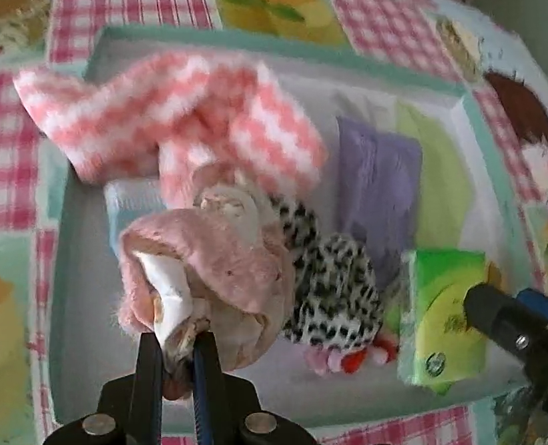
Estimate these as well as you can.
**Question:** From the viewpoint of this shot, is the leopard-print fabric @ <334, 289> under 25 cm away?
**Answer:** yep

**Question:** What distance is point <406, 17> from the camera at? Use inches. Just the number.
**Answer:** 15.2

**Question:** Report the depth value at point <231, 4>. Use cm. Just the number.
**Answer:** 30.9

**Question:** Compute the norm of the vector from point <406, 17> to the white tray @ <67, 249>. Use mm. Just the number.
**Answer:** 399

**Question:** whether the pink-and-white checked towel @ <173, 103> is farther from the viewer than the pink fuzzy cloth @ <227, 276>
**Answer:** yep

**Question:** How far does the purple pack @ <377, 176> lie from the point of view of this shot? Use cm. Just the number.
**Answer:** 23.0

